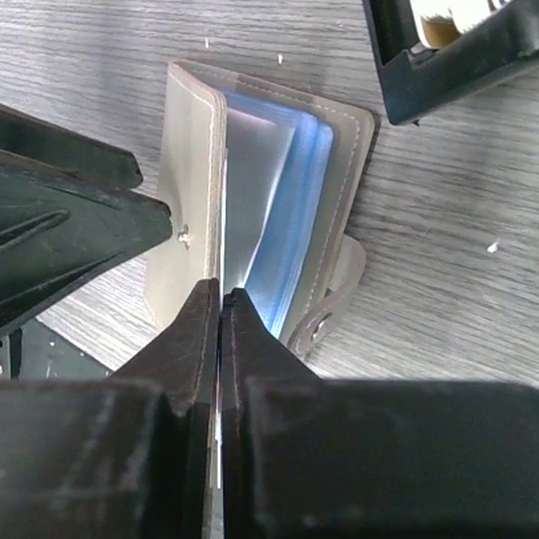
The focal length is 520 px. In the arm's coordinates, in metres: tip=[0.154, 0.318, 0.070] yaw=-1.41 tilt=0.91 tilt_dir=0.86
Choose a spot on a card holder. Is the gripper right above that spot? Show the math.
Card holder: pixel (262, 157)
Where the gripper would land: (298, 268)
Offset right in the picture ~ -0.008 m
Offset up in the picture ~ 0.038 m
Picture right, in the arm's axes = (cos(yaw), sin(yaw)) = (cos(-1.41), sin(-1.41)) = (0.160, -0.987)
Picture up, in the arm's axes = (-sin(yaw), cos(yaw)) = (0.987, 0.160)
Move = offset right * picture right + offset up * picture up = -0.008 * (0.160, -0.987) + 0.038 * (0.987, 0.160) = (0.036, 0.014) m
Goal = tip + move = (0.154, 0.318) + (0.036, 0.014) = (0.190, 0.332) m
Length of the move = sqrt(0.036**2 + 0.014**2) = 0.039 m
Lined up (within 0.02 m)? 0.039 >= 0.02, so no
